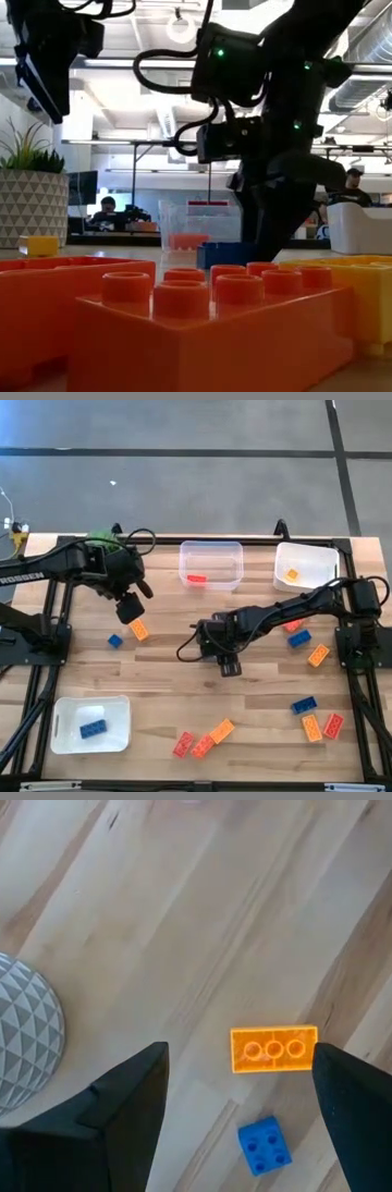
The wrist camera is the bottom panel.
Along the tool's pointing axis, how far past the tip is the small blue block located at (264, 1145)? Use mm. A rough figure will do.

114 mm.

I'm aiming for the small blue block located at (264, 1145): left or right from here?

Right.

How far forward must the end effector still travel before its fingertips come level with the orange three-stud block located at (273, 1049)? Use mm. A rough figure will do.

135 mm.

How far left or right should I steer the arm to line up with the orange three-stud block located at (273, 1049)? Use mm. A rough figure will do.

Right 33 mm.

